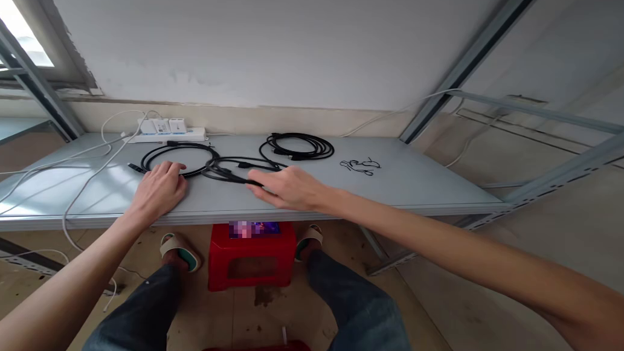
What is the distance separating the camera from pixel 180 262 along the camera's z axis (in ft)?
2.577

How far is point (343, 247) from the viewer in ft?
3.993

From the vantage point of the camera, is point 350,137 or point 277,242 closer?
point 277,242

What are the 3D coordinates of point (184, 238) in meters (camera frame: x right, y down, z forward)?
(-0.649, 0.435, 0.906)

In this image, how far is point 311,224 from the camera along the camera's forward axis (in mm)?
1119

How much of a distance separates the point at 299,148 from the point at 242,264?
2.707 ft

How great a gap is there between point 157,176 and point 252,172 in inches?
8.09

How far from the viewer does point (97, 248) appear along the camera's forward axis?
0.661ft

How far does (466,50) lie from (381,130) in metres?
0.327

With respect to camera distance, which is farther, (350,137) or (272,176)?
(350,137)

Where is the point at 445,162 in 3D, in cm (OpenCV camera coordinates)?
(47.2, -7.2, 85.8)

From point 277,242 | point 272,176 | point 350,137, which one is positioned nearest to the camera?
point 272,176

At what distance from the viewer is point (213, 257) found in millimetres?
606

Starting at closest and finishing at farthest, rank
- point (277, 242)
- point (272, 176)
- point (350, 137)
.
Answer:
point (272, 176), point (277, 242), point (350, 137)

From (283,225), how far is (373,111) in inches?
23.37

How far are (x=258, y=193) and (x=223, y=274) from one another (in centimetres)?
65.4

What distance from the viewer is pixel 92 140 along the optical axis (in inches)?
17.16

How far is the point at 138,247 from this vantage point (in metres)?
0.860

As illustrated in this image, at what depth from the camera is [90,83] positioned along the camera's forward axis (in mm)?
356

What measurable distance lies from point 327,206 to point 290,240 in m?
0.458

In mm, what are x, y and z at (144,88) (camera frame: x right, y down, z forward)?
(-461, -319, 407)

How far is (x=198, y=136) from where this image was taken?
20.03 inches
